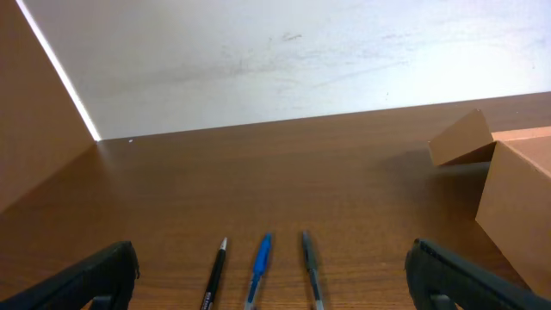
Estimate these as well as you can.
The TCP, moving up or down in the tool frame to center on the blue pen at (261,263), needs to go 15 cm down.
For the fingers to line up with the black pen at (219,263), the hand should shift 6 cm to the left.
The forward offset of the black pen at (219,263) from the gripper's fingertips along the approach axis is 15 cm.
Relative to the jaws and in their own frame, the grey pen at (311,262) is 4 cm to the right, 15 cm down and 13 cm forward.
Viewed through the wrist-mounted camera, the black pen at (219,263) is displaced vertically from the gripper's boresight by 16 cm down.
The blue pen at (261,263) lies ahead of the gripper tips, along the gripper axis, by 14 cm.
